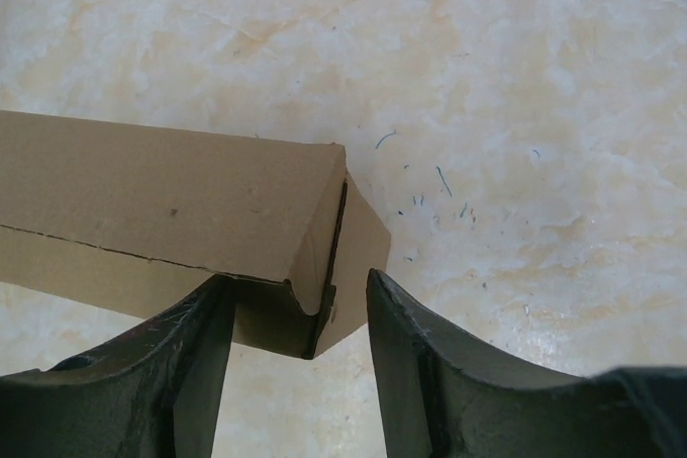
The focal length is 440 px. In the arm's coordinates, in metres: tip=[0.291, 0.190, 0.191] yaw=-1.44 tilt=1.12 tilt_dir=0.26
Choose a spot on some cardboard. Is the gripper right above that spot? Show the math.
Cardboard: pixel (96, 212)
Going straight down, the gripper lands at: (300, 278)
Offset right in the image ≈ -0.059 m
Offset up in the image ≈ 0.018 m
Image right, in the arm's axes = (cos(yaw), sin(yaw)) = (cos(-1.44), sin(-1.44)) = (0.130, -0.991)
Image up, in the arm's axes = (-sin(yaw), cos(yaw)) = (0.991, 0.130)
Move = offset right · image right + offset up · image up = -0.059 · (0.130, -0.991) + 0.018 · (0.991, 0.130) = (0.010, 0.061) m
Target = tip + move = (0.291, 0.190) + (0.010, 0.061) = (0.301, 0.251) m
Length of the move = √(0.010² + 0.061²) = 0.062 m
Lined up (within 0.02 m)? 0.062 ≥ 0.02, so no
